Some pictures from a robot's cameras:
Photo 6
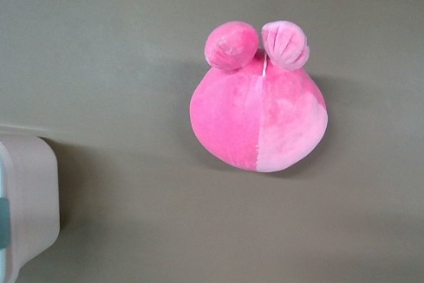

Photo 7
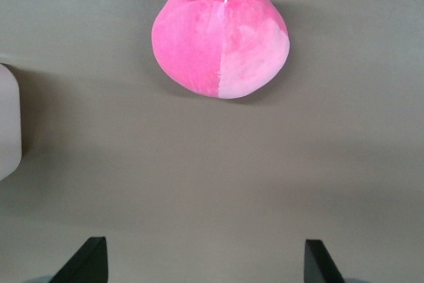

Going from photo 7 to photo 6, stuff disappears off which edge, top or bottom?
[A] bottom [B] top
[A] bottom

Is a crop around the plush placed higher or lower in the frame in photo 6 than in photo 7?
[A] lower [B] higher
[A] lower

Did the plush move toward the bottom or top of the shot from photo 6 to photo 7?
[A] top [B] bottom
[A] top

